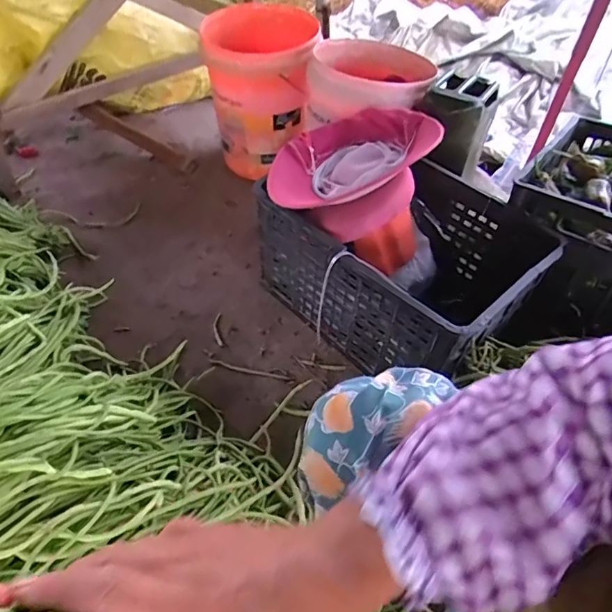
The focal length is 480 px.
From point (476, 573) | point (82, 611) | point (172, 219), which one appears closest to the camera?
point (82, 611)

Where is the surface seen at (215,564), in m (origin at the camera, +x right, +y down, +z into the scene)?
(-0.043, 0.121, 0.226)

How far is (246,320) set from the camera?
105.2cm

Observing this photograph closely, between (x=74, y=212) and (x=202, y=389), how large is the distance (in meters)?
0.652

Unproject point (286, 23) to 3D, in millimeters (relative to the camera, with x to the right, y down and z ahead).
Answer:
(-50, -732, 1245)

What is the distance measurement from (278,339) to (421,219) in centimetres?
39.8

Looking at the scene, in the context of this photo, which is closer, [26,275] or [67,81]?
[26,275]

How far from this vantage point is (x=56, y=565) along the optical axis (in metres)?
0.561

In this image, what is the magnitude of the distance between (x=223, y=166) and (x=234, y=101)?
25.3 cm

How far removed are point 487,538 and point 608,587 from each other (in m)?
0.115

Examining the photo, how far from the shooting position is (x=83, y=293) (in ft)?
2.879

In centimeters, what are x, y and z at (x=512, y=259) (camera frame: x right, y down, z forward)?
(43.8, -9.8, 102.2)

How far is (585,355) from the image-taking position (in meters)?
0.320

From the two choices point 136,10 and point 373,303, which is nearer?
point 373,303

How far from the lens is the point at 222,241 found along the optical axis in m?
1.239

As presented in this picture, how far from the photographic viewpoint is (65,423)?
651 mm

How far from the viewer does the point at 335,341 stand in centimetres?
101.0

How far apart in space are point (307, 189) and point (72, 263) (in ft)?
2.039

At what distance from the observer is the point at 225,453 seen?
78.6 centimetres

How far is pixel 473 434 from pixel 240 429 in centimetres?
63.1

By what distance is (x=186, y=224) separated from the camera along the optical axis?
129.9cm

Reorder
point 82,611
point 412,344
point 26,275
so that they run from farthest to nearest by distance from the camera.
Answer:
point 26,275
point 412,344
point 82,611

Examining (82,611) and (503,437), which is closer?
(82,611)
